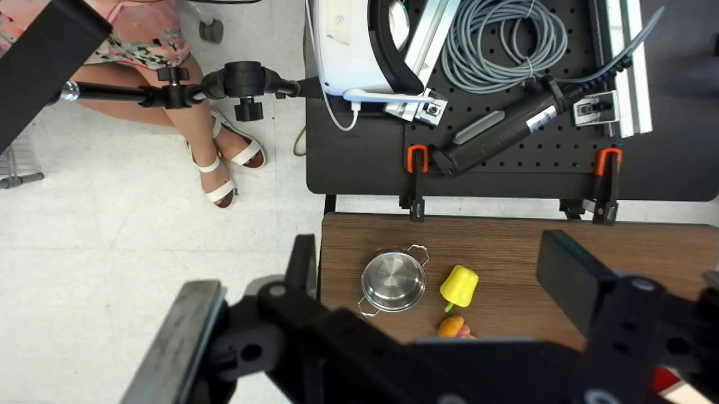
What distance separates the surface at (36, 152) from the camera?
1382 mm
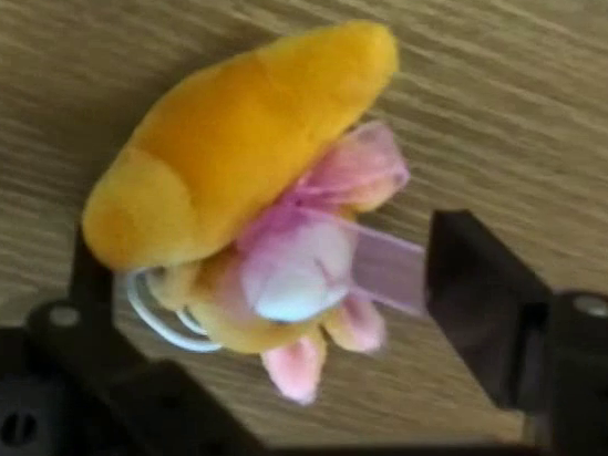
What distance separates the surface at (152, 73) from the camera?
168 mm
